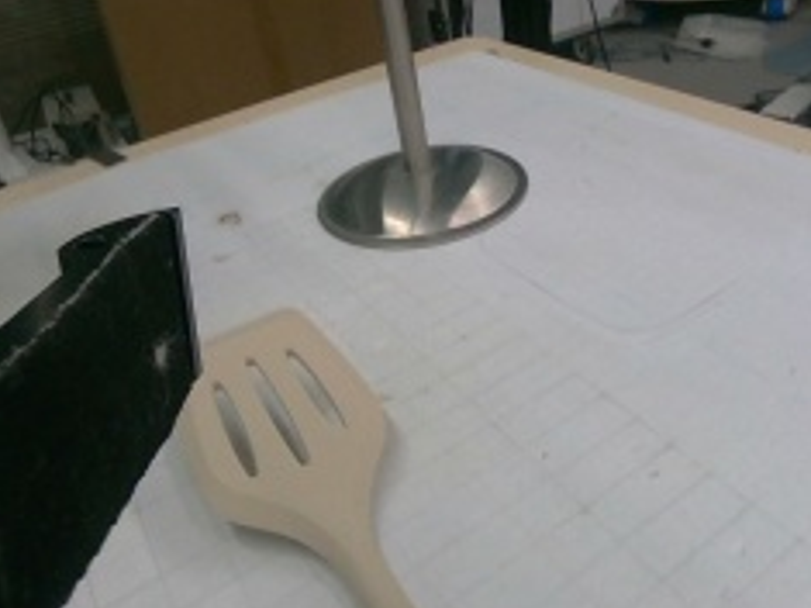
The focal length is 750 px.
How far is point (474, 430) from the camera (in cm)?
32.6
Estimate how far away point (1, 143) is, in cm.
215.5
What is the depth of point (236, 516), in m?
0.285
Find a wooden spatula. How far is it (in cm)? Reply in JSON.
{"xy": [281, 419], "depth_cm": 32.2}
